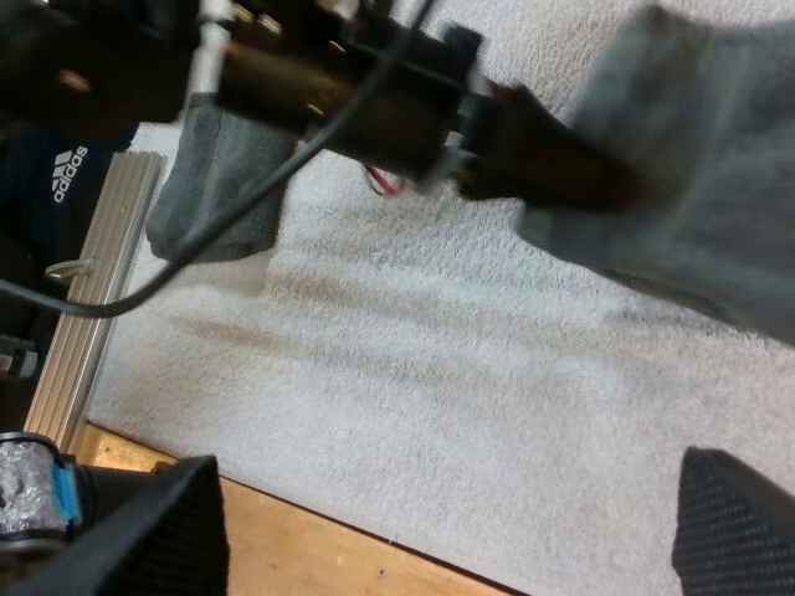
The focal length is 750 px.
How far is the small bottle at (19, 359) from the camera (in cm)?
188.4
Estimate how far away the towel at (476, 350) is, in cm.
45.9
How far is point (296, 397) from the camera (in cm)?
55.9
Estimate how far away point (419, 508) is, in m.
0.462
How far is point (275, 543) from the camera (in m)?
0.550
